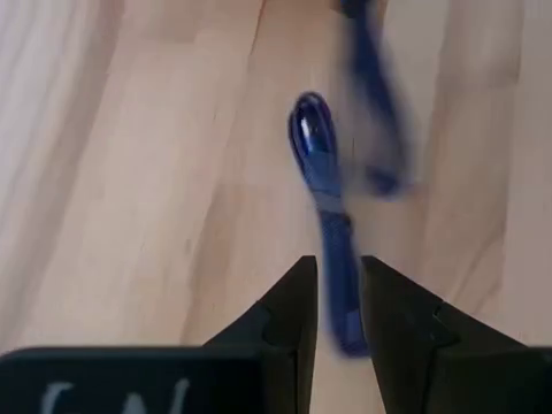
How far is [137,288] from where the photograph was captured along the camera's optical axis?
0.256 m

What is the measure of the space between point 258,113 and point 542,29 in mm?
197

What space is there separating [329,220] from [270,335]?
177 mm

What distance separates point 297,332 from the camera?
0.063 meters

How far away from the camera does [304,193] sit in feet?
0.799

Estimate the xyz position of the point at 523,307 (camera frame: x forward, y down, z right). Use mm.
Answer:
(199, 57, 141)

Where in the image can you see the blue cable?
(338,276)

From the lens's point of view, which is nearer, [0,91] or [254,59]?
[254,59]

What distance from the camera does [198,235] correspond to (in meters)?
0.254

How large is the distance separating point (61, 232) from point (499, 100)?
0.314 m

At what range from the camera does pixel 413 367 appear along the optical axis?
0.210 ft

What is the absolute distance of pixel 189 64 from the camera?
0.286 m

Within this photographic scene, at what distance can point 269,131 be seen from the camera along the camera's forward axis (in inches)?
10.19

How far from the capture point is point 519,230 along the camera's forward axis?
20.8 centimetres

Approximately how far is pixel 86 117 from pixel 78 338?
161mm

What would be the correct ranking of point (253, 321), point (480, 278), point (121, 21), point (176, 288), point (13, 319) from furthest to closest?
point (121, 21) → point (13, 319) → point (176, 288) → point (480, 278) → point (253, 321)

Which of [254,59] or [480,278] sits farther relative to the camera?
[254,59]

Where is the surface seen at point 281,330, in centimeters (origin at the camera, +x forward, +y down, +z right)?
(6.4, 2.1, 0.1)
